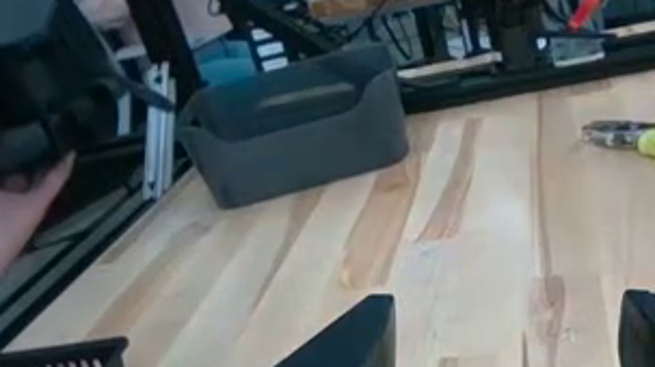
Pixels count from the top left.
Query: Camera distance of point (x=167, y=193) (inches)? Answer in JSON.
Result: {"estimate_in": 29.1}
Query: How far does the camera sit from point (x=515, y=357) (inches)? Answer in JSON.
Result: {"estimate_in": 13.4}
Query: What's the z-distance of point (x=338, y=175) from the camera (inches)? Answer in JSON.
Result: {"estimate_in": 24.7}
Query: Estimate the camera's range to point (x=228, y=316). Report lengths in inches. Answer in JSON.
Result: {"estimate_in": 18.6}
Query: How far is point (x=459, y=249) from me, looking through this camera (inches)? Answer in JSON.
Result: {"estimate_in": 18.0}
